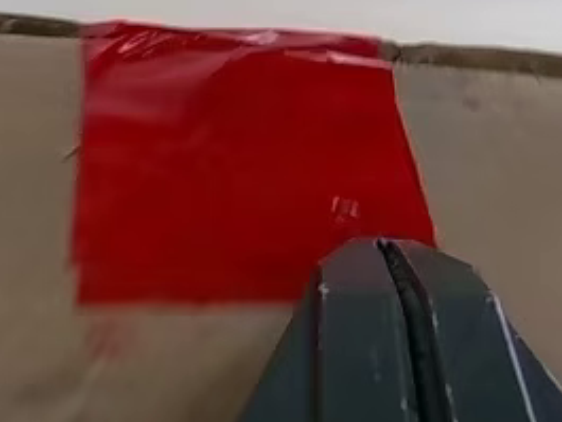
Input: Is pixel (520, 350) out past 3 cm from the camera?
[a] No [b] Yes
Output: b
Input: What is the depth value of pixel (408, 418)?
[a] 6 cm [b] 13 cm
Output: a
Input: In this picture, how far from the camera is pixel (196, 384)?
[a] 27 cm [b] 9 cm [c] 5 cm [d] 15 cm
Output: b
Input: Distance, pixel (408, 418) to pixel (480, 187)?
[a] 12 cm [b] 6 cm
Output: b
